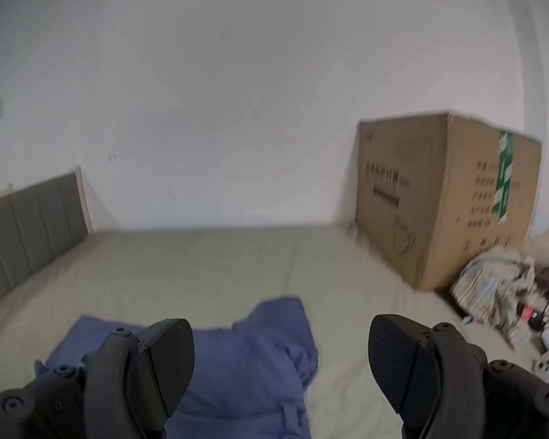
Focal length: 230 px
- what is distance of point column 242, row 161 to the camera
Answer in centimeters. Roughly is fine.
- The camera is separated from point column 242, row 161 by 105 centimetres.
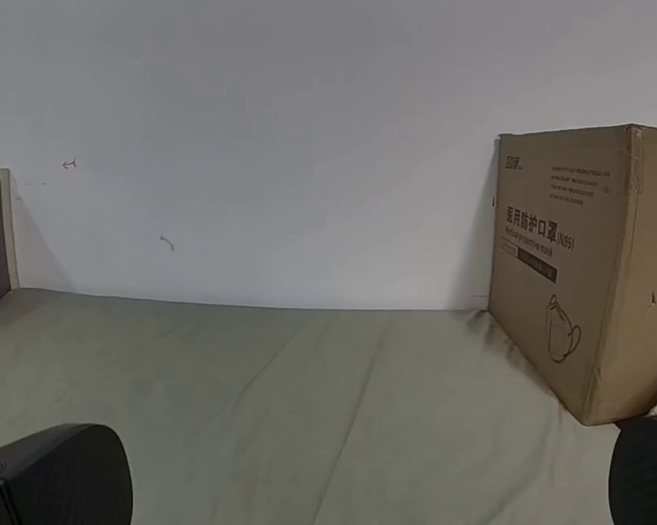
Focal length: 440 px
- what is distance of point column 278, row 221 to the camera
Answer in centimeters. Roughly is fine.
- The camera is separated from point column 278, row 221 by 119 centimetres.
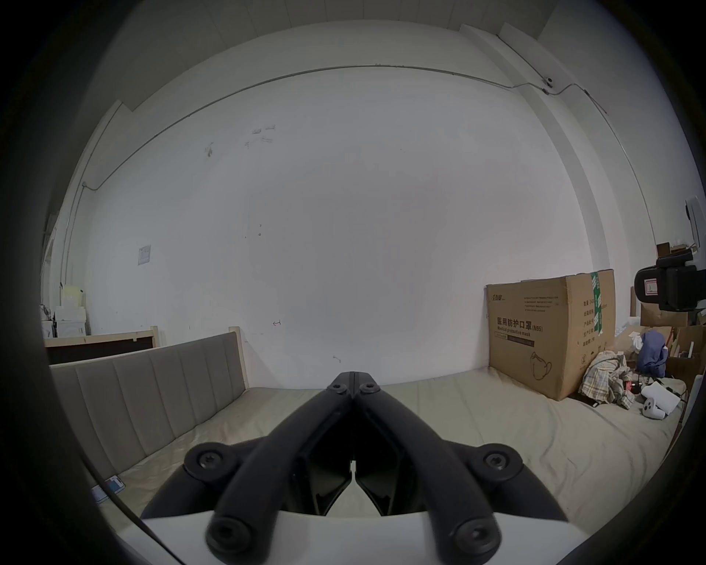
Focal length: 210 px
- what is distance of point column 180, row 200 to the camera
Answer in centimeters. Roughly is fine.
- The camera is separated from point column 180, row 200 by 126 centimetres.
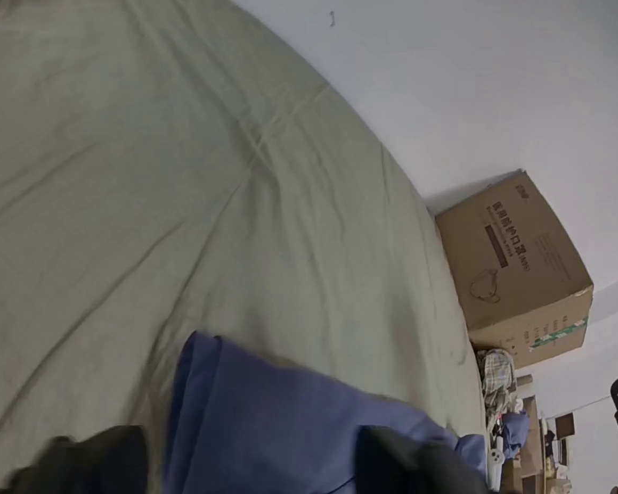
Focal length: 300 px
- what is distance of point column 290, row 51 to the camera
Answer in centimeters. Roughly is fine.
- The camera is separated from point column 290, row 51 by 78 centimetres.
